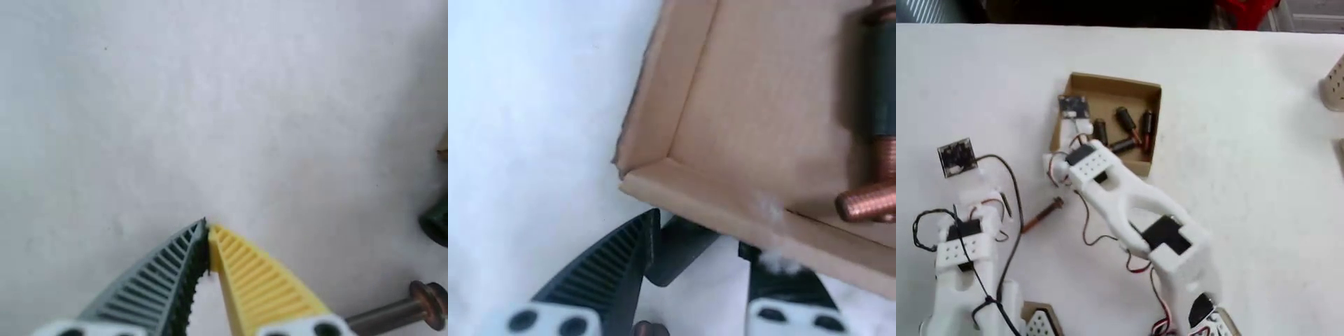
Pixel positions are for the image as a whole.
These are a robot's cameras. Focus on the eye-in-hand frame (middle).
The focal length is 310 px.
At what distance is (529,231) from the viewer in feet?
0.480

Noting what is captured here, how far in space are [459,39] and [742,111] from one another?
137 millimetres

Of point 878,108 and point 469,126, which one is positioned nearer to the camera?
point 878,108

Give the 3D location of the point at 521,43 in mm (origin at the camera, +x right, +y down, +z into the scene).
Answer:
(-70, -56, 141)

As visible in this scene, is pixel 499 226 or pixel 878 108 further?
pixel 499 226

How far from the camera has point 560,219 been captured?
5.60 inches

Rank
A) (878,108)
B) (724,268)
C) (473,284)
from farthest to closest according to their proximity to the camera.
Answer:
(473,284) > (724,268) > (878,108)

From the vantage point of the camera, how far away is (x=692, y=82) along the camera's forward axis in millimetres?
125

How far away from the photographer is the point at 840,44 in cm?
11.2

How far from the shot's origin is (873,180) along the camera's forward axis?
0.108 meters

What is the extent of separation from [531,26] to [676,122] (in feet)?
0.258

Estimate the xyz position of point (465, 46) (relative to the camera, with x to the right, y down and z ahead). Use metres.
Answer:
(-0.100, -0.057, 0.148)

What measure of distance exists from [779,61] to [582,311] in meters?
0.104

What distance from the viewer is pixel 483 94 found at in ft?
0.484

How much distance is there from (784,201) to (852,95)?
0.146ft

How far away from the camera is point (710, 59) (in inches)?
4.84

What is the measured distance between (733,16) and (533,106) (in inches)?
3.67

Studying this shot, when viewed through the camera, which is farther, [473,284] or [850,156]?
[473,284]

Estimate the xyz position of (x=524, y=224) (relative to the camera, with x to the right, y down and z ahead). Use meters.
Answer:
(-0.071, 0.026, 0.147)

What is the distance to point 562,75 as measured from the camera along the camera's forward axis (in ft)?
0.452

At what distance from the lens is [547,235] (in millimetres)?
144

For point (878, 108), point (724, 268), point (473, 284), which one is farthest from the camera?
point (473, 284)
